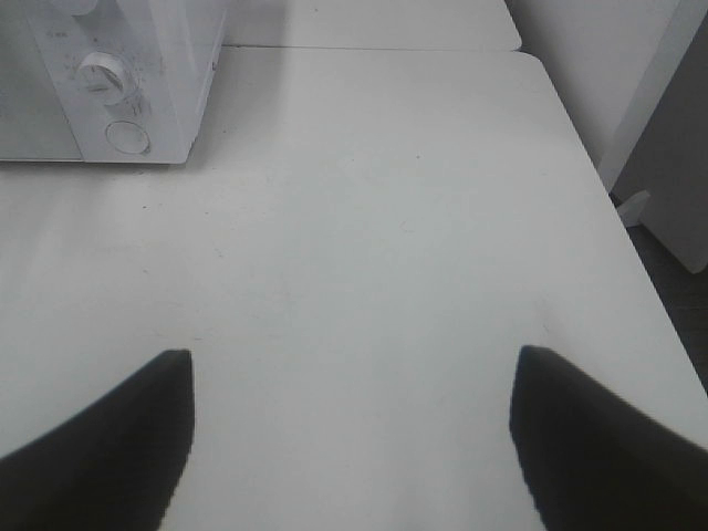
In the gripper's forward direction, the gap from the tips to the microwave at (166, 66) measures 0.367 m.
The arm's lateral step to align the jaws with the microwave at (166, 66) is 0.142 m to the left.
